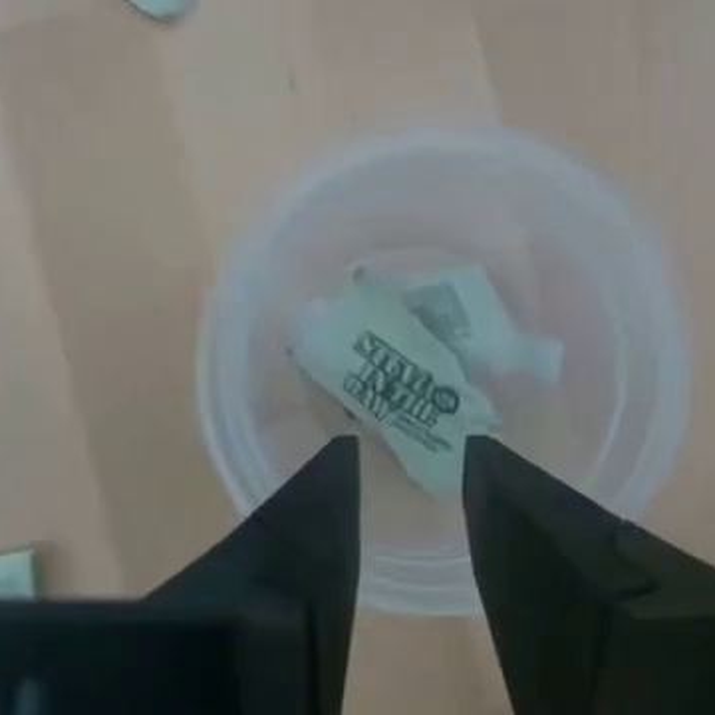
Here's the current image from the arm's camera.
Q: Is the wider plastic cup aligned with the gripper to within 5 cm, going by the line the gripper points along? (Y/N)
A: Y
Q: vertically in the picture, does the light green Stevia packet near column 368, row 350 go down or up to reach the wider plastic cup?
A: Up
